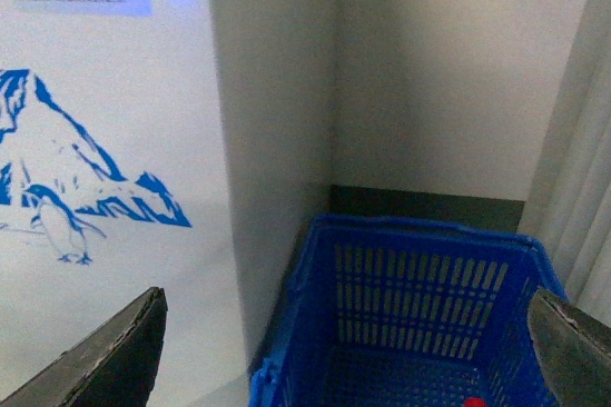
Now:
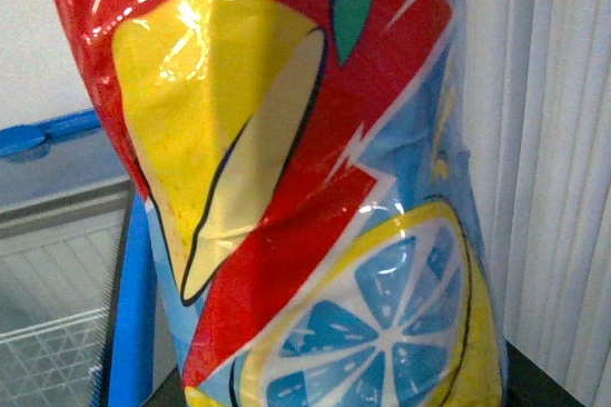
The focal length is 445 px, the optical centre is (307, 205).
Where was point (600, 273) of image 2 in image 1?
out of view
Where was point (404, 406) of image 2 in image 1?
out of view
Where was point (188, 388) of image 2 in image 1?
moved
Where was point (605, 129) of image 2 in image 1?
out of view
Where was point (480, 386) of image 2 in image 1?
moved
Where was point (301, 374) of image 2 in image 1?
out of view
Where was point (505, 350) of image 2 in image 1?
on the gripper
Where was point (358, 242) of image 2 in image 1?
out of view
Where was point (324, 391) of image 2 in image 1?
out of view
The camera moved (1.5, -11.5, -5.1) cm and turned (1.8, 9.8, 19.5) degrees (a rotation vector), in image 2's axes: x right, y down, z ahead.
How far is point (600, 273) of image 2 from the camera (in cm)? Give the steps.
Same point in image 1: out of view, so can't triangulate
Depth ≈ 44.6 cm
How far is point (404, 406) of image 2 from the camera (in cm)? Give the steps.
Same point in image 1: out of view, so can't triangulate
Depth ≈ 6.1 cm
